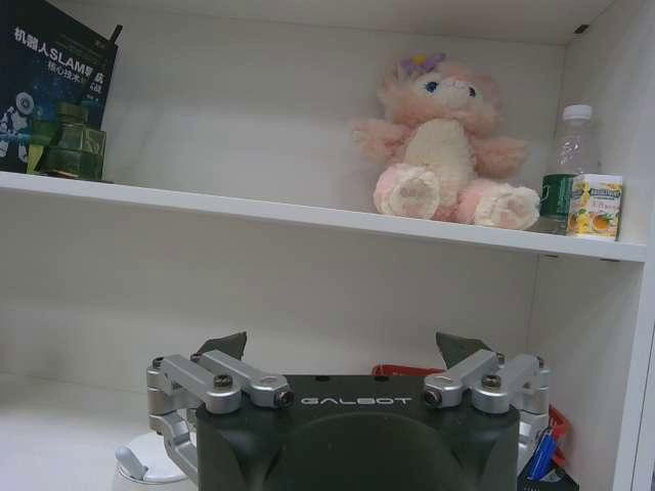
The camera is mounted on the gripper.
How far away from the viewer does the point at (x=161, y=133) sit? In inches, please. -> Roughly 27.3 in from the viewpoint.
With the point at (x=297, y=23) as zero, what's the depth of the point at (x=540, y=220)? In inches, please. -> Roughly -5.0 in.
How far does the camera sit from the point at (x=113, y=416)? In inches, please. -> I'd say 24.1 in.
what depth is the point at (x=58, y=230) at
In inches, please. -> 27.9 in from the camera.
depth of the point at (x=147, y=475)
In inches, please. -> 13.2 in from the camera.
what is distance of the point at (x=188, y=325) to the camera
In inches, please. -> Maybe 27.5 in.
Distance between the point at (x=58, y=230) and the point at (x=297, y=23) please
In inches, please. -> It's about 21.8 in.
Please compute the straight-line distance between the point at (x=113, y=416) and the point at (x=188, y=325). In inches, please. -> About 6.9 in.
